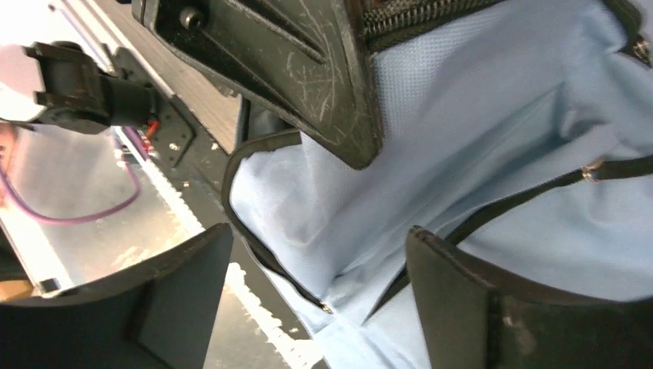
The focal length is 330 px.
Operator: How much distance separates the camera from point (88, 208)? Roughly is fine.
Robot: 59cm
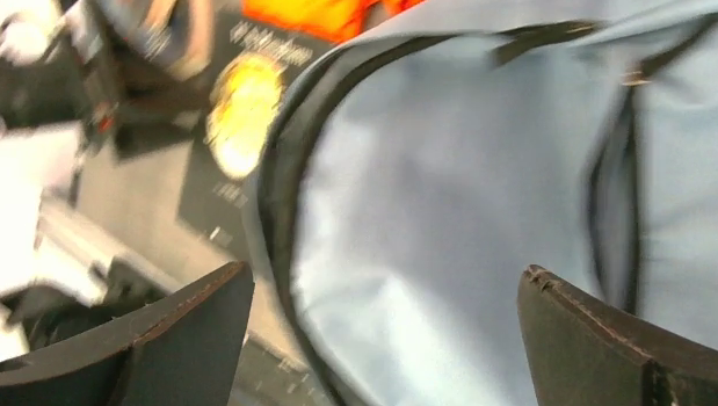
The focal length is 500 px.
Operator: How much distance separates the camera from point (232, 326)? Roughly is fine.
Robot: 13cm
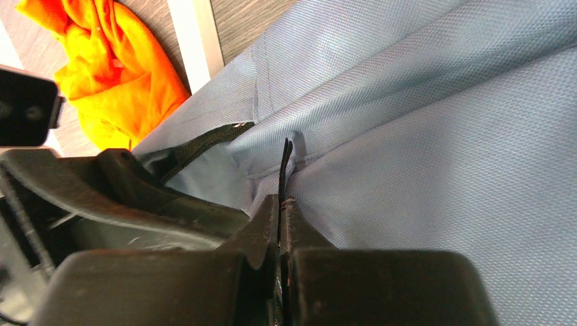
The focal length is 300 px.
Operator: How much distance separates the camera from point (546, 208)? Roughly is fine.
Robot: 10cm
